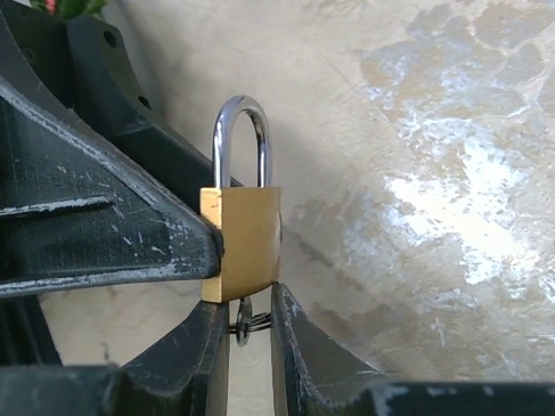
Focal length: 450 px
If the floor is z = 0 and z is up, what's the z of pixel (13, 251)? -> 113 mm
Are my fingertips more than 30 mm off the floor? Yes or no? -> Yes
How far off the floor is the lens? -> 168 mm
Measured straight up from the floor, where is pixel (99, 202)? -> 108 mm
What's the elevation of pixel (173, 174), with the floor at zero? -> 75 mm
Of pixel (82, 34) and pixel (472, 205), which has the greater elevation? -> Pixel (82, 34)
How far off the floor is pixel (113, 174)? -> 110 mm
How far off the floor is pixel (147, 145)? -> 82 mm
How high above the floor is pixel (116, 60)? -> 93 mm
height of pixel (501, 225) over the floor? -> 0 mm
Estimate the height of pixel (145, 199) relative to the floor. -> 103 mm
